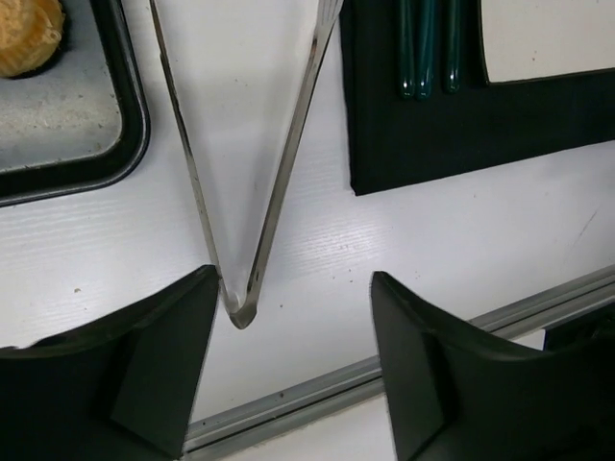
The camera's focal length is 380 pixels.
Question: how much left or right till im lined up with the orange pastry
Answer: left 12.6 cm

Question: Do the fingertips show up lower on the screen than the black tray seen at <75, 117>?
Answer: yes

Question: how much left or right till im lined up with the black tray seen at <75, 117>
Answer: left 13.1 cm

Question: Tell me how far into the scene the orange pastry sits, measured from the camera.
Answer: 17.7 cm

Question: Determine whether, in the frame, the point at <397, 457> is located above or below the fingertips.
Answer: below

